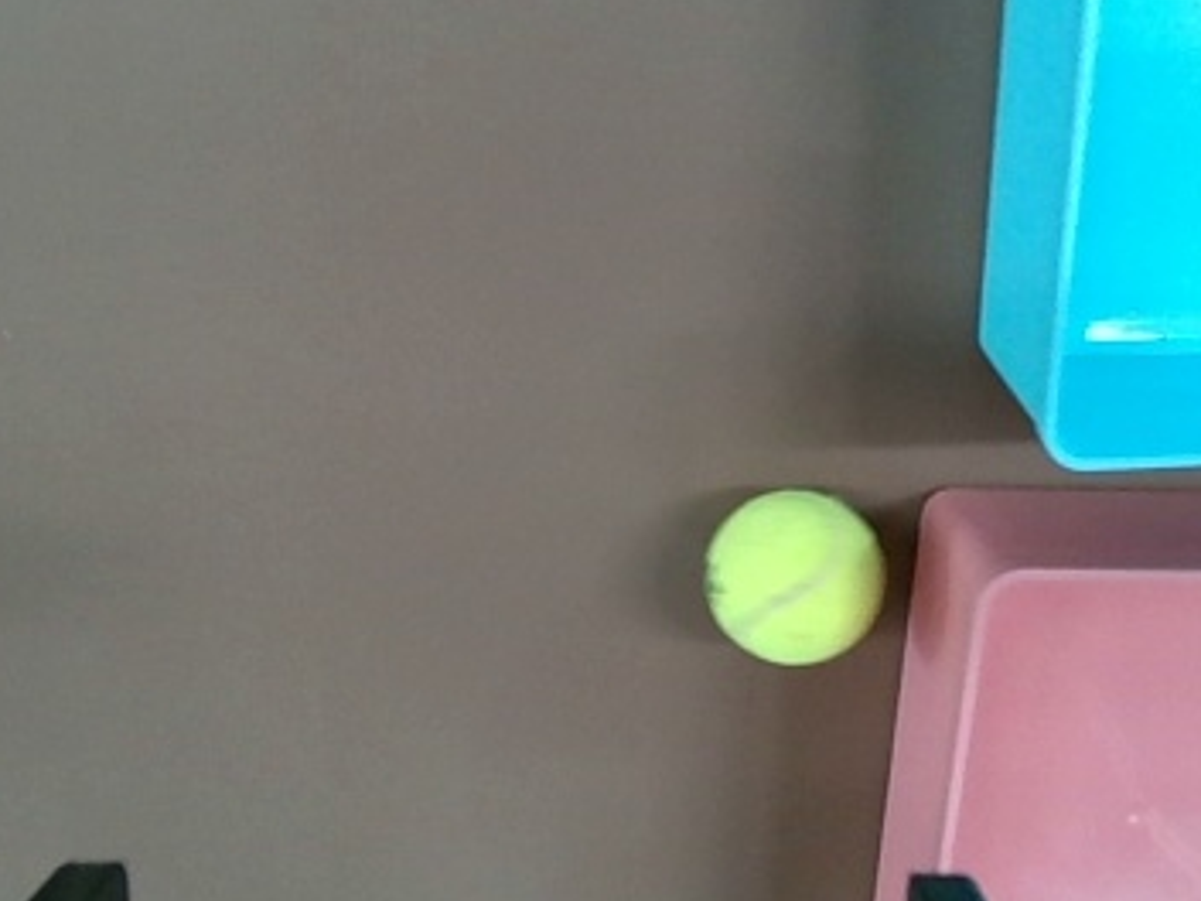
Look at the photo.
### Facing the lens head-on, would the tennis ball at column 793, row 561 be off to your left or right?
left

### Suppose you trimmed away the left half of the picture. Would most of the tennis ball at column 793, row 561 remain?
yes

